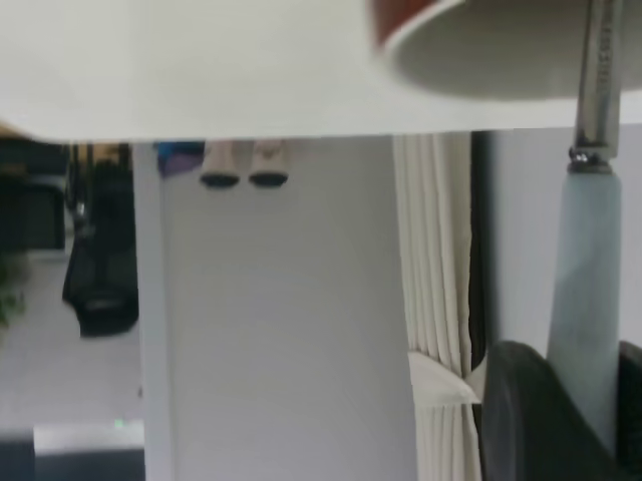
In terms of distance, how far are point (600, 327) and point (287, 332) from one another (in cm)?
132.5

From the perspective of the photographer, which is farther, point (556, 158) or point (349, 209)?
point (349, 209)

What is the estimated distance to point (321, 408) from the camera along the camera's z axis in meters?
1.389

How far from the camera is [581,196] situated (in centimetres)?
10.6

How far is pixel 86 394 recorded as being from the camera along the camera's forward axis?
3983 mm

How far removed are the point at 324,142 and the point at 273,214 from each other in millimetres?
203

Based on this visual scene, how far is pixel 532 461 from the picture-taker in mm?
84

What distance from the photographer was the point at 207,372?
4.690ft

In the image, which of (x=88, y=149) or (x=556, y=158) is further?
(x=88, y=149)

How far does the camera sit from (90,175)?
2751 millimetres

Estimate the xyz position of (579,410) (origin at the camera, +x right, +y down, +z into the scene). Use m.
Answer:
(0.042, 0.027, 0.103)

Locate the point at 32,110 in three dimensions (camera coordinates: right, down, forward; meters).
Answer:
(-0.248, -0.116, 0.522)

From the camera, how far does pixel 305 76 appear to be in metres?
0.439

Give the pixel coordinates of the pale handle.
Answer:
(588,302)

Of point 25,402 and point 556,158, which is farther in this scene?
point 25,402

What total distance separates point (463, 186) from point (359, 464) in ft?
2.227

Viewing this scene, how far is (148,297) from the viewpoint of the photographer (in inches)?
57.20

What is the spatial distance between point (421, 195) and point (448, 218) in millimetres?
74
